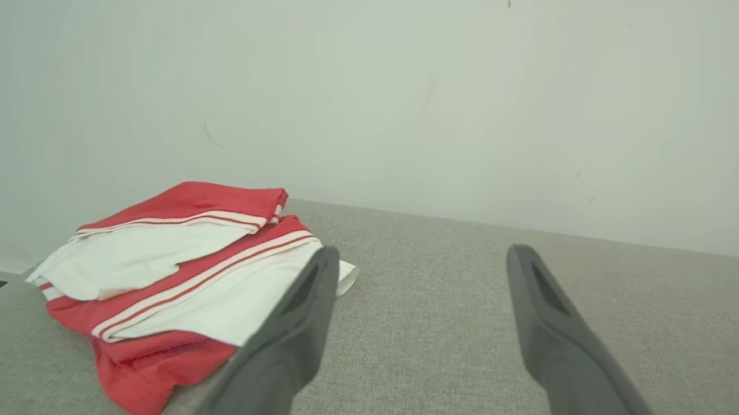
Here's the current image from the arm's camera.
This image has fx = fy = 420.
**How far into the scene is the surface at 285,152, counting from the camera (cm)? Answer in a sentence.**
From the lens, the surface at 285,152 is about 66.0 centimeters away.

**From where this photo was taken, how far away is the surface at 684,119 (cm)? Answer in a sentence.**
Measured from the camera, the surface at 684,119 is 55.8 centimeters away.

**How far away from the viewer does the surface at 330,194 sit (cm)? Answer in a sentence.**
Measured from the camera, the surface at 330,194 is 67.2 centimeters away.

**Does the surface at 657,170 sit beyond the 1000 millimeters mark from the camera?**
No.

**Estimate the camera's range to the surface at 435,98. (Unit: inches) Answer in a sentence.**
The surface at 435,98 has a depth from the camera of 23.6 inches.

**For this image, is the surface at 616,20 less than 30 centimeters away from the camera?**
No.

